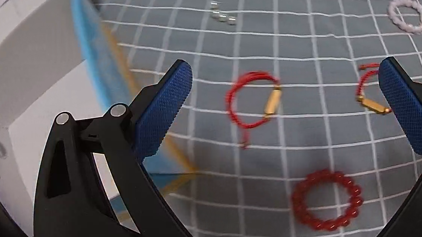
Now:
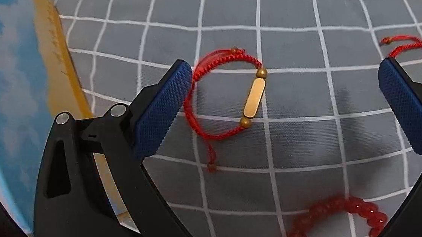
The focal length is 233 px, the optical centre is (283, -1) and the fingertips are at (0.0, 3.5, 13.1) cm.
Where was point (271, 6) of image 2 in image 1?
[285, 43]
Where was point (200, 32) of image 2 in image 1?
[235, 60]
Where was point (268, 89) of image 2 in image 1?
[281, 97]
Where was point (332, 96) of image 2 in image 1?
[323, 102]
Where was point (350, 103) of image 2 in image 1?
[335, 107]
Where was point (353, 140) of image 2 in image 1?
[337, 131]
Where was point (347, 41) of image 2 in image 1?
[335, 67]
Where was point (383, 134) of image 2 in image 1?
[357, 129]
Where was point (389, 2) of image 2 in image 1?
[368, 39]
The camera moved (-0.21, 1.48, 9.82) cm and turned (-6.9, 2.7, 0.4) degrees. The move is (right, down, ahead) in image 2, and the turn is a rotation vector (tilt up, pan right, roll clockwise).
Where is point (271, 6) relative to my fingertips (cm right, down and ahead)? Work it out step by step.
Match in image 1: (285, 43)
Lens distortion: small
Corrected for the turn = (285, 43) rotated by (6.9, -2.7, -0.4) degrees = (274, 14)
Shift in y = 14 − 6 = 8 px, too small to triangulate
Estimated depth ≈ 20.1 cm
Right of the camera = (x − centre x) × depth / focal length = (271 − 283) × 20.1 / 233 = -1.0 cm
Down from the camera = (y − centre y) × depth / focal length = (6 − (-1)) × 20.1 / 233 = 0.6 cm
Offset = (right, down, depth) − fingertips = (-1.0, 0.6, 20.1) − (0.0, 3.5, 13.1) = (-1.0, -2.9, 7.0) cm
Would closing now pinch that exact spot? no
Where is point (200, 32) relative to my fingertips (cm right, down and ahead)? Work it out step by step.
Match in image 1: (235, 60)
Lens distortion: too large to triangulate
Estimated depth ≈ 18.1 cm
Right of the camera ≈ -6.8 cm
Down from the camera ≈ 2.7 cm
Offset = (right, down, depth) − fingertips = (-6.8, 2.7, 18.1) − (0.0, 3.5, 13.1) = (-6.8, -0.8, 5.0) cm
Would closing now pinch that exact spot? no
